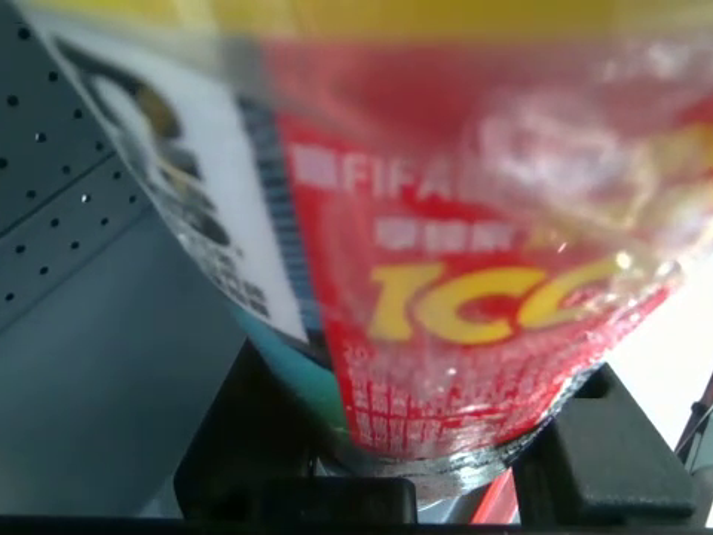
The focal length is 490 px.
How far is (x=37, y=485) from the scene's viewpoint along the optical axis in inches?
9.80

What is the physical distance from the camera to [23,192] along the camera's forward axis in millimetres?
283

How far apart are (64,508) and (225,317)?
4.99 inches

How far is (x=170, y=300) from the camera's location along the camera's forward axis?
31.2cm

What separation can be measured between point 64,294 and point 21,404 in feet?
0.241

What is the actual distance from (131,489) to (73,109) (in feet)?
0.709

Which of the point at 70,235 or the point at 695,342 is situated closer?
the point at 70,235

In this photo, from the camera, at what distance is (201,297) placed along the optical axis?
314 mm

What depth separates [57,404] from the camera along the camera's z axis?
0.900ft

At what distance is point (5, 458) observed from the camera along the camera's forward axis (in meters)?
0.258

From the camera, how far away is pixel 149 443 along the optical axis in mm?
260

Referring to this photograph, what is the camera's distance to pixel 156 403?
272 millimetres

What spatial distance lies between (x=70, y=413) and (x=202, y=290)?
0.329ft

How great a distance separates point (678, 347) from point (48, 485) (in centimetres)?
49.6

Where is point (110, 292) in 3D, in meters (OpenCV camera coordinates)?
(-0.160, 0.016, 0.319)

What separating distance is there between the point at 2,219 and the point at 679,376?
1.731ft

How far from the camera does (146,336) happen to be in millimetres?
298

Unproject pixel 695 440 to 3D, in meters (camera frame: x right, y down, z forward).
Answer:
(0.271, 0.138, 0.378)

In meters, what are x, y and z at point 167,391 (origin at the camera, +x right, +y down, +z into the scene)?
(-0.107, 0.070, 0.276)

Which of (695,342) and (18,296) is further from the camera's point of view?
(695,342)
